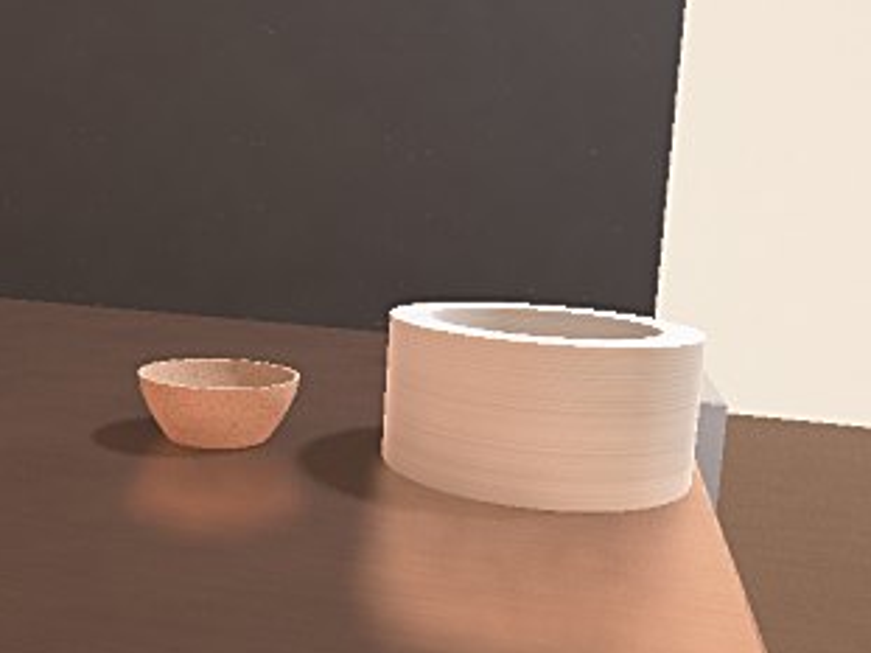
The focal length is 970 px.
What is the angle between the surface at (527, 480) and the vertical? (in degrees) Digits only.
0
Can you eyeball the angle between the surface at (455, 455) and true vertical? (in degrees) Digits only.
0
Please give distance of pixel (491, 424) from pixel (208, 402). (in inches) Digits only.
3.6
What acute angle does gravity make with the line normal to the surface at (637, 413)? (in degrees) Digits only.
90
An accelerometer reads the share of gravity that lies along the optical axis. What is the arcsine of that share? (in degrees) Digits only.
8
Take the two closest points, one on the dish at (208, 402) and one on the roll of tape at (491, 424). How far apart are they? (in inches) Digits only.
1.2
